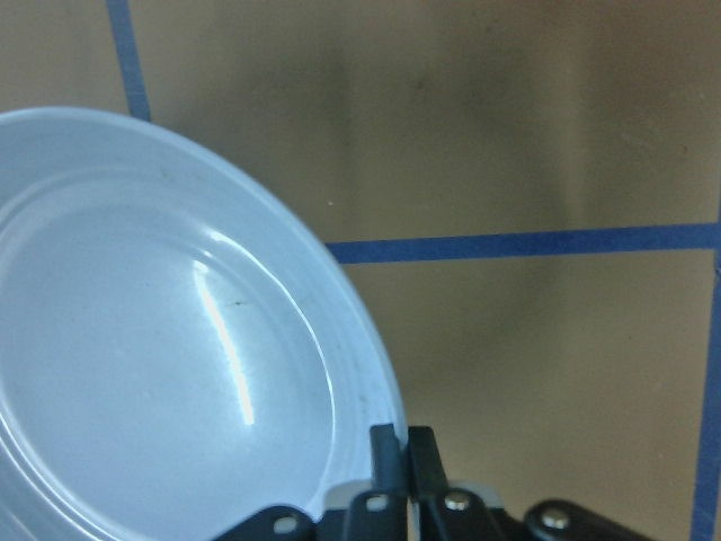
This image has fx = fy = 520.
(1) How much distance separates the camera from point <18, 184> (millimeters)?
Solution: Estimated at 167 mm.
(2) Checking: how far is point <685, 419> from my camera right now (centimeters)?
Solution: It's about 22.1 cm away.
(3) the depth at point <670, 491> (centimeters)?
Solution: Roughly 23.1 cm from the viewpoint.
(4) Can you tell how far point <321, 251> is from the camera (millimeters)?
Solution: Its depth is about 168 mm.
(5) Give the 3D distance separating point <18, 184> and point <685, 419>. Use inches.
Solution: Approximately 10.6 in.
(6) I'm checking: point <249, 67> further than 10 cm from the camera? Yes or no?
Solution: Yes.
